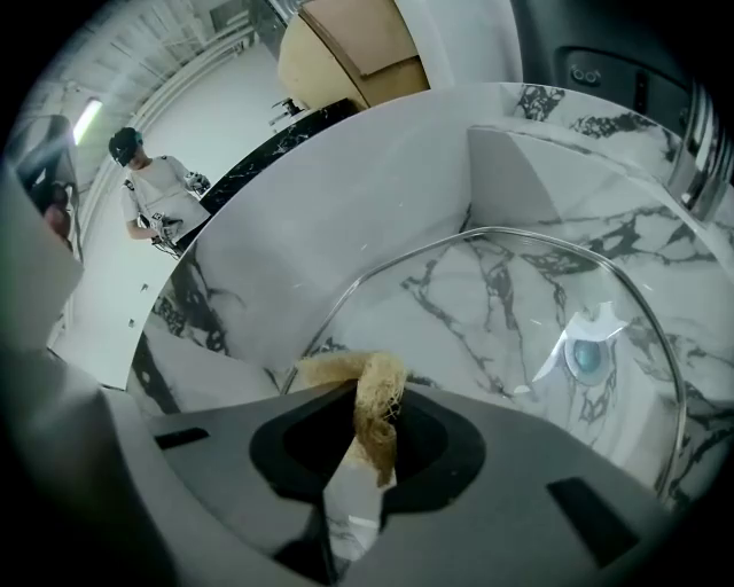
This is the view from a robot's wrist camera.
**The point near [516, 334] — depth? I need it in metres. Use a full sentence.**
Relative to the camera, the point near [516, 334] sits at a depth of 0.129 metres.

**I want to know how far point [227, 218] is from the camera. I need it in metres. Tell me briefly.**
The distance from the camera to point [227, 218] is 0.080 metres.

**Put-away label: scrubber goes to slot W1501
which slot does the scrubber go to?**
Slot W1501

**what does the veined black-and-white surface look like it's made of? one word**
Marble

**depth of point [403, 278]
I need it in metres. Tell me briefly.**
The distance between the lens and point [403, 278] is 0.202 metres.

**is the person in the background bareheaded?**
No, they're wearing a cap

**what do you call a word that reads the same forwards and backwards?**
It's called a palindrome, like "level".

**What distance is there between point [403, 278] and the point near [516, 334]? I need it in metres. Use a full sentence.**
Between point [403, 278] and the point near [516, 334], the distance is 0.132 metres.

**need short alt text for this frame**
Gripper holding a tan fibrous scrubber over a sink

